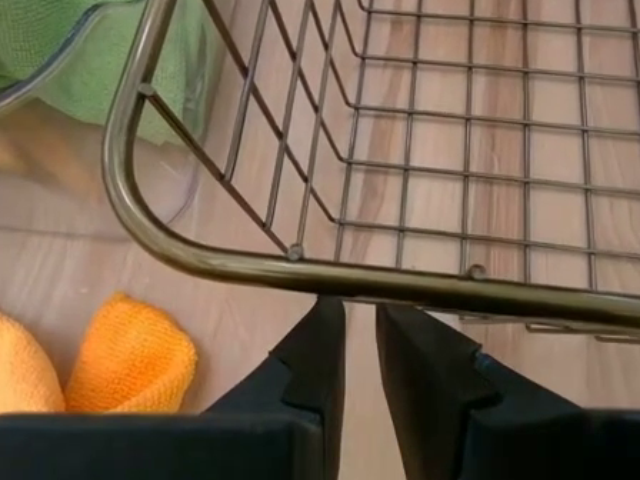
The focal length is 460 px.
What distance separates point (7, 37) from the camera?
0.530ft

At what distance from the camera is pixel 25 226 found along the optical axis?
0.205 metres

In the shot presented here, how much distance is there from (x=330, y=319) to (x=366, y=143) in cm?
13.8

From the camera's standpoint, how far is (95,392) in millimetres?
167

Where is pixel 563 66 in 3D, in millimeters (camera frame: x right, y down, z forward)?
(116, -83, 221)

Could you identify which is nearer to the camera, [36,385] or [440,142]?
[36,385]

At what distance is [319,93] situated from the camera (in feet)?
0.718

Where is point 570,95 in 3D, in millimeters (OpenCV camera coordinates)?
(117, -68, 216)

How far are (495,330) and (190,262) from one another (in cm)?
14.5

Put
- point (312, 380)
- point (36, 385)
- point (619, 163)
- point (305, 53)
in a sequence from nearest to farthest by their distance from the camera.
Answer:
point (312, 380) < point (36, 385) < point (619, 163) < point (305, 53)

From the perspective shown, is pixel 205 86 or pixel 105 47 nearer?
pixel 105 47

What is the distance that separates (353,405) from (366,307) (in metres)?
0.038

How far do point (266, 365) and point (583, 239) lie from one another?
17.1 cm

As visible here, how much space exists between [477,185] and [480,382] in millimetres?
153

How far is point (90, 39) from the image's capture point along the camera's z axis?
15.7 centimetres

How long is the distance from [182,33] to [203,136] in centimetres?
4.8

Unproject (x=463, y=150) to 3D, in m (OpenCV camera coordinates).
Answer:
(0.064, -0.040, 0.209)

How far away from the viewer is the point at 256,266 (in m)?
0.073

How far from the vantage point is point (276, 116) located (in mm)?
218

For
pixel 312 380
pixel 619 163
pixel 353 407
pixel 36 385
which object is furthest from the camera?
pixel 619 163

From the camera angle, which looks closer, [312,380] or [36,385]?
[312,380]

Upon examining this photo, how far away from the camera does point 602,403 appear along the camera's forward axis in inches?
6.80

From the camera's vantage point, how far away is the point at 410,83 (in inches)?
8.67
